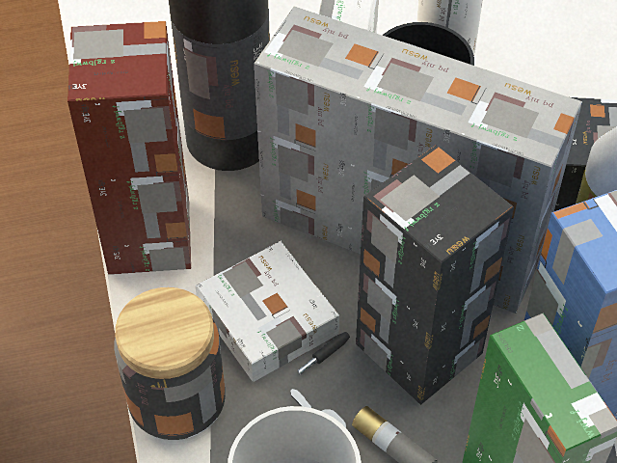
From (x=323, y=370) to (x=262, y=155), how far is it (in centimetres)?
17.2

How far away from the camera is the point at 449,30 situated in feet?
3.271

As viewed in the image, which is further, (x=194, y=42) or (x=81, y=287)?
(x=81, y=287)

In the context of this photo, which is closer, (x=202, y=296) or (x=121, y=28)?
(x=121, y=28)

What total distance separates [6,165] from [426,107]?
1.156 metres

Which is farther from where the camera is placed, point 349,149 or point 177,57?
point 177,57

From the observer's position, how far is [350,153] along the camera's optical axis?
2.969 ft

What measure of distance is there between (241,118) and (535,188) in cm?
26.9

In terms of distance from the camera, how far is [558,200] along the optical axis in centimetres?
99.7

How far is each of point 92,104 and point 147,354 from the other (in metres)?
0.171

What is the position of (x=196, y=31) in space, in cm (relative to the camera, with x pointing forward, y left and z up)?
(92.3, 8.4, 14.9)

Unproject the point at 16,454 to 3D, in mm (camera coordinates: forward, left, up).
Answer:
(1587, 374, -286)

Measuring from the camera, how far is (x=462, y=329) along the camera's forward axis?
34.41 inches

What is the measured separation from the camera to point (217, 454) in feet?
2.930

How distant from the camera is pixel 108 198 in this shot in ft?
2.982

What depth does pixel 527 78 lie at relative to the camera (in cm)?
111.4

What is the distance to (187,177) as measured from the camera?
1047 millimetres

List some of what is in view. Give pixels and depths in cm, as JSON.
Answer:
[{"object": "jar", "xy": [170, 363], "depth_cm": 82.1}]
